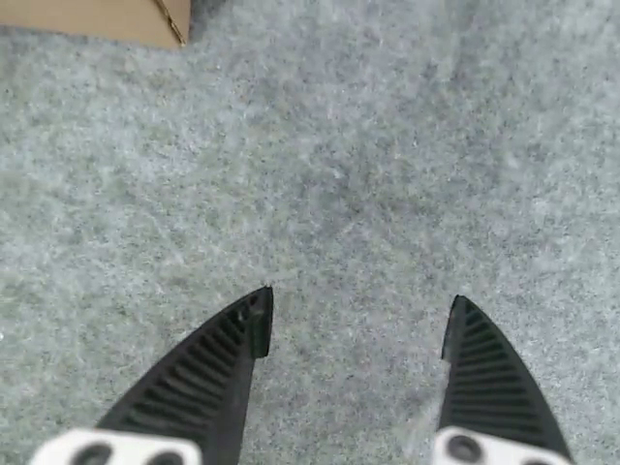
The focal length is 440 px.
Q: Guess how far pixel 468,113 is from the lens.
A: 0.180 m
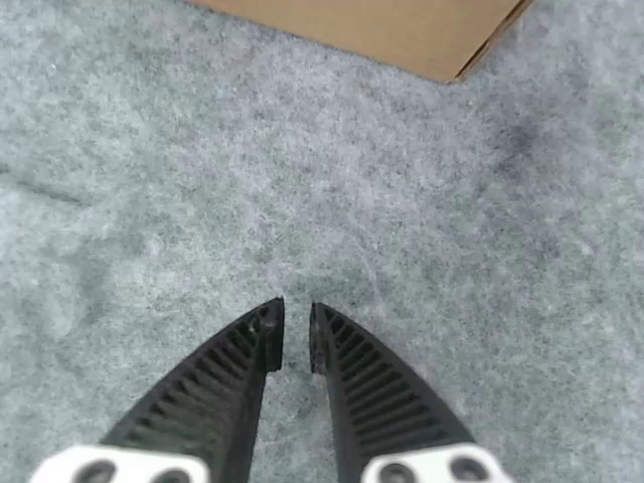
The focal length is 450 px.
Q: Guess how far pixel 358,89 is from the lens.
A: 0.204 m
